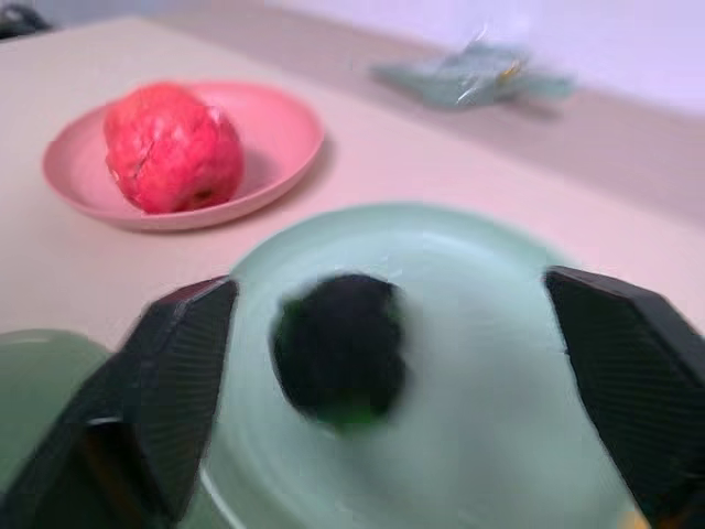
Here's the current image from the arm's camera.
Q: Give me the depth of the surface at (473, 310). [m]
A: 0.221 m
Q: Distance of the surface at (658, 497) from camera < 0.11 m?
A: Yes
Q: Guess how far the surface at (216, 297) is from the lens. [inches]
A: 3.4 in
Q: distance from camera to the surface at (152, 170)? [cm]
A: 24.9 cm
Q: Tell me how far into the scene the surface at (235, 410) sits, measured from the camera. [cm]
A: 17.9 cm
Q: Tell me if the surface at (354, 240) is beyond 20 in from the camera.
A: No
